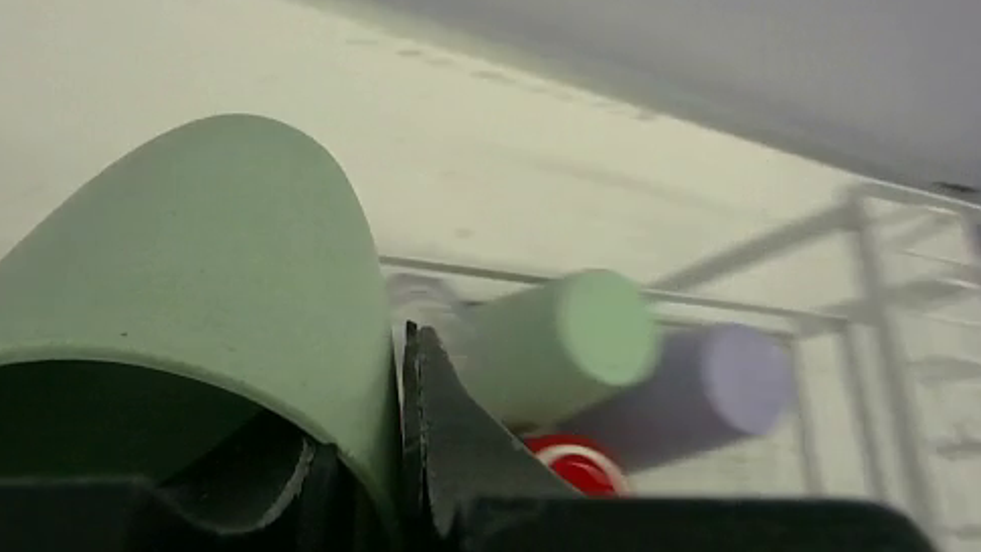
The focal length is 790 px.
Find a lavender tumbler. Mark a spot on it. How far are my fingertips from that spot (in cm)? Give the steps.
Where the fingertips would meet: at (379, 377), depth ~ 14.8 cm
Lavender tumbler: at (723, 387), depth ~ 41.0 cm
Ahead = object depth - fingertip depth = 41.0 - 14.8 = 26.2 cm
Right of the fingertips ~ 16.5 cm
Down from the fingertips ~ 4.9 cm
Distance = sqrt(ahead**2 + right**2 + down**2) = sqrt(26.2**2 + 16.5**2 + 4.9**2) = 31.3 cm
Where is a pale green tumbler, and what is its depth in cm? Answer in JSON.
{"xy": [197, 292], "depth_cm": 11.0}
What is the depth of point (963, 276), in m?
0.839
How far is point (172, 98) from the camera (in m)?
0.524
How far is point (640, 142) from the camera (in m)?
0.695
